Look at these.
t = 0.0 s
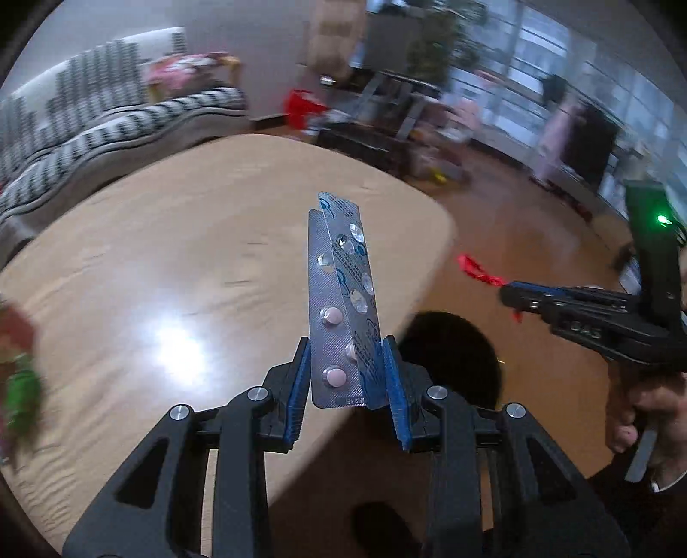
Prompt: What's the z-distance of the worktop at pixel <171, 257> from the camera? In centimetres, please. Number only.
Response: 22.9

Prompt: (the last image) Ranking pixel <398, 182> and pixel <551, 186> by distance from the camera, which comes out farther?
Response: pixel <551, 186>

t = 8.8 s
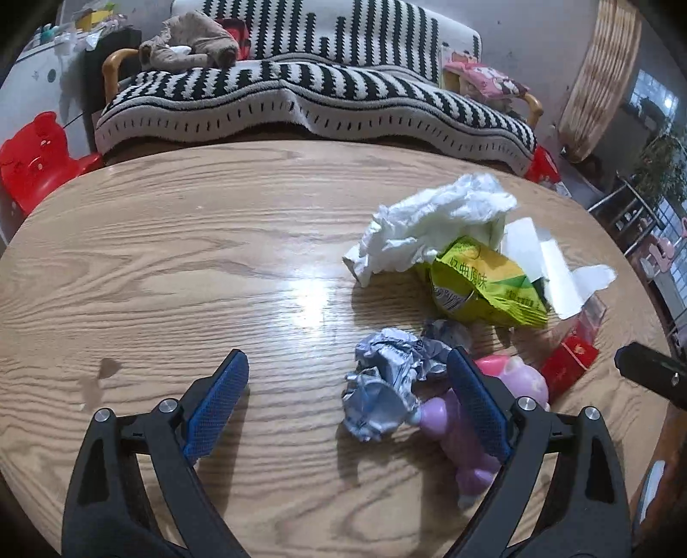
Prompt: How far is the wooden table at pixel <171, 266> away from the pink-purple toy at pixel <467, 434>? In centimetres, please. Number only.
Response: 19.9

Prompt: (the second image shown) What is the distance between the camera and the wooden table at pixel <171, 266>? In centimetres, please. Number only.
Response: 15.5

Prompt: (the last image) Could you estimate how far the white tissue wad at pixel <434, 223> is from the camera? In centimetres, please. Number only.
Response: 13.8

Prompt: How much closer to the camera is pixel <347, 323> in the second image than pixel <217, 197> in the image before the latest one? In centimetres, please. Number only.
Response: 15.9

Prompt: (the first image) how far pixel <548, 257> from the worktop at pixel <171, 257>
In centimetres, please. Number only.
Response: 168.5

